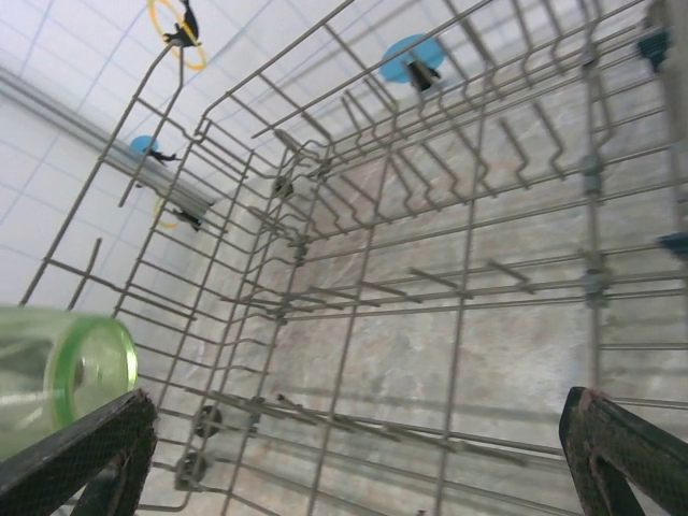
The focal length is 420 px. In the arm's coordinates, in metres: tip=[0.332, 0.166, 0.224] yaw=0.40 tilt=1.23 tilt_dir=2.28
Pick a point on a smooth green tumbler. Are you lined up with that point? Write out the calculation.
Smooth green tumbler: at (68, 362)
Spot straight below the gripper: (625, 508)
Offset right in the picture ≈ -0.148 m
Offset up in the picture ≈ 0.046 m
Picture right, in the arm's axes = (cos(yaw), sin(yaw)) = (cos(0.40), sin(0.40)) = (0.921, 0.389)
Picture up, in the arm's axes = (-sin(yaw), cos(yaw)) = (-0.389, 0.921)
Move = offset right × picture right + offset up × picture up = -0.148 × (0.921, 0.389) + 0.046 × (-0.389, 0.921) = (-0.154, -0.015) m
Goal = tip + move = (0.332, 0.166) + (-0.154, -0.015) = (0.178, 0.151) m
Length of the move = √((-0.154)² + (-0.015)²) = 0.155 m
Lined up (within 0.02 m)? 0.155 ≥ 0.02, so no
